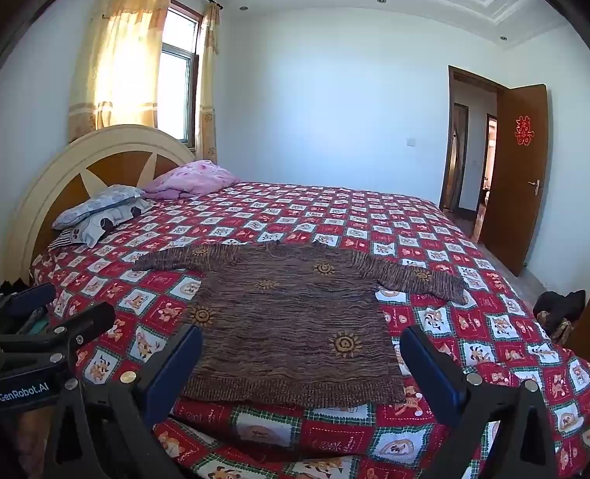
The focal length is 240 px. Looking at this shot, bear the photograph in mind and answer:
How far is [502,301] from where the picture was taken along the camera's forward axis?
0.408 metres

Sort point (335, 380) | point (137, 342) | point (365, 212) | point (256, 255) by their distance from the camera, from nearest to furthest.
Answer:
point (335, 380) → point (137, 342) → point (256, 255) → point (365, 212)

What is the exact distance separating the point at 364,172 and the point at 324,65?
126.0 cm

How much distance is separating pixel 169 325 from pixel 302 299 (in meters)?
0.272

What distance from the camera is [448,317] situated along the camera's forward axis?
395mm

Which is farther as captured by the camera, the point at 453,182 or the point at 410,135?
the point at 453,182

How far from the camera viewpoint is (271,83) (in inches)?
85.23

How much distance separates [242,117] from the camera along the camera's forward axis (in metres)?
2.362

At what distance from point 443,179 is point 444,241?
5.981ft

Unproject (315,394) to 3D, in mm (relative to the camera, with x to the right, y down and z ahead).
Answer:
(27, 206, 267)

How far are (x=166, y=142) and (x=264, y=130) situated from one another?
1.170m

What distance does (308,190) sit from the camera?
1.496 meters

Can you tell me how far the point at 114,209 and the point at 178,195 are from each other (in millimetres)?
481

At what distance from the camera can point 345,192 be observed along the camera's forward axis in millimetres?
1467

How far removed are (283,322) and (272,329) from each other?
26 mm

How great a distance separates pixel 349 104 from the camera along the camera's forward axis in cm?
210.2

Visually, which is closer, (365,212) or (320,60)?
(365,212)

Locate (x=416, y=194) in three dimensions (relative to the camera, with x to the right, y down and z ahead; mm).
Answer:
(1286, -504, 2262)

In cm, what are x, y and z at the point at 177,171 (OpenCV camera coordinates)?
(-79.4, -47.6, 143.2)

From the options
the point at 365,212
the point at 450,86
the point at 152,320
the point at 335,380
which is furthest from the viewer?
the point at 450,86

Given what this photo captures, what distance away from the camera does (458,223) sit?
10.858 feet

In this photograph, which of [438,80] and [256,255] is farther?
[438,80]

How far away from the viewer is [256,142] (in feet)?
7.999
